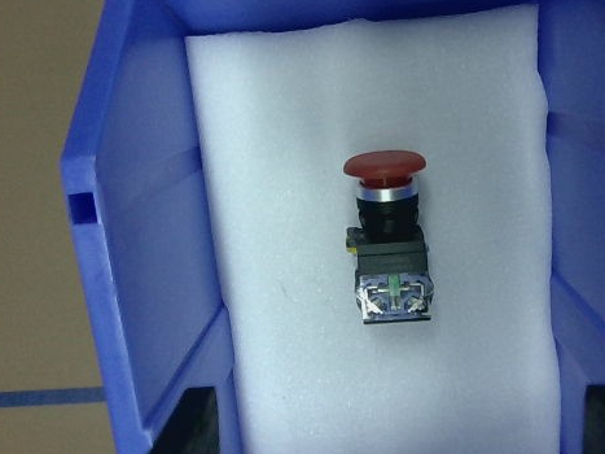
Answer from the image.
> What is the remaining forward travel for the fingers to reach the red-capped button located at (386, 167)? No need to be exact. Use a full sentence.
The approach depth from the fingertips to the red-capped button located at (386, 167) is about 0.11 m.
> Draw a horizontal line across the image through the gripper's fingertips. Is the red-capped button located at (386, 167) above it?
Yes.
